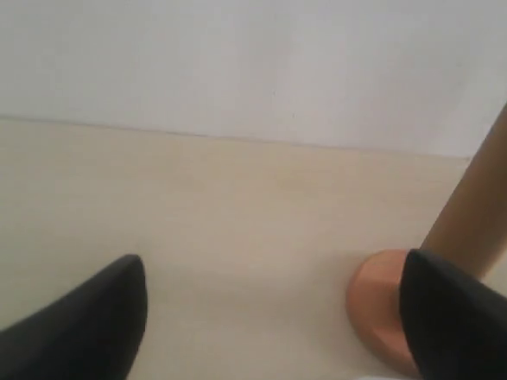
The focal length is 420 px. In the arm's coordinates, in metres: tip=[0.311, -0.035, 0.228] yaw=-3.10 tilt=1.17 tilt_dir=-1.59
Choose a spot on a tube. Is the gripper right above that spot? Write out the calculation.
Tube: pixel (497, 185)
Spot straight below the gripper: below the picture
Gap right in the picture ≈ 0.156 m
Gap up in the picture ≈ 0.142 m
Picture right, in the arm's axes = (cos(yaw), sin(yaw)) = (cos(-3.10), sin(-3.10)) = (-0.999, -0.042)
Picture up, in the arm's axes = (-sin(yaw), cos(yaw)) = (0.042, -0.999)
Move = gap right · picture right + gap up · picture up = 0.156 · (-0.999, -0.042) + 0.142 · (0.042, -0.999) = (-0.150, -0.148) m
Target = tip + move = (0.311, -0.035) + (-0.150, -0.148) = (0.161, -0.183) m
Distance to move = √((-0.150)² + (-0.148)²) = 0.211 m
Lined up (within 0.02 m)? 0.211 ≥ 0.02, so no
